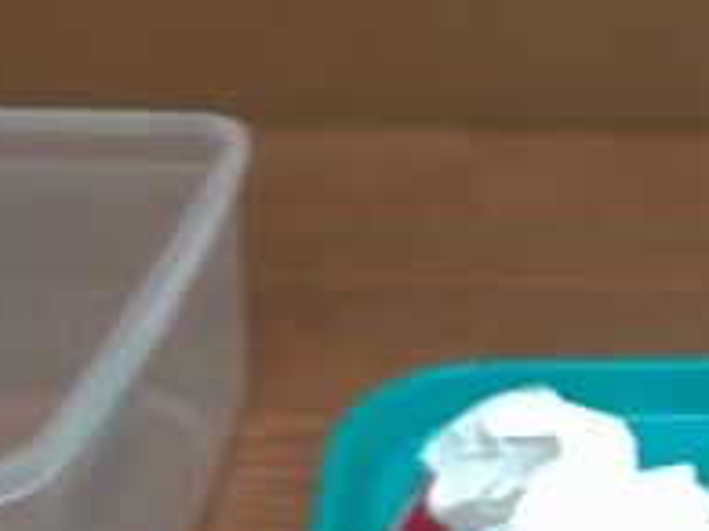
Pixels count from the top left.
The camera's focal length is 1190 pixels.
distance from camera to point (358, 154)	59.3 cm.
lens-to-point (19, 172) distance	40.5 cm.
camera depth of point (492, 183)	55.5 cm.
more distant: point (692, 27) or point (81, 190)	Point (692, 27).
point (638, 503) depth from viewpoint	28.0 cm.
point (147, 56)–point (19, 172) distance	24.7 cm.
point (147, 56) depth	63.9 cm.
